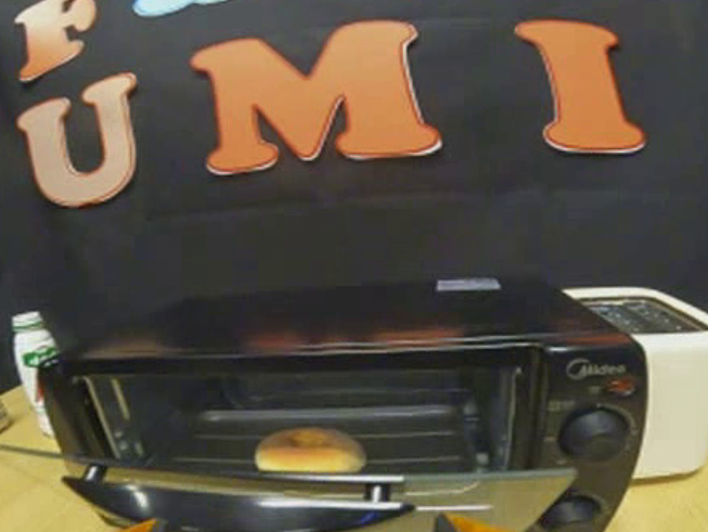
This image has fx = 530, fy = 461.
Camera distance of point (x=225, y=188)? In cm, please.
About 84.1 centimeters.
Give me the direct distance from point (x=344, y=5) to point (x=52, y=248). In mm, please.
About 741 millimeters.
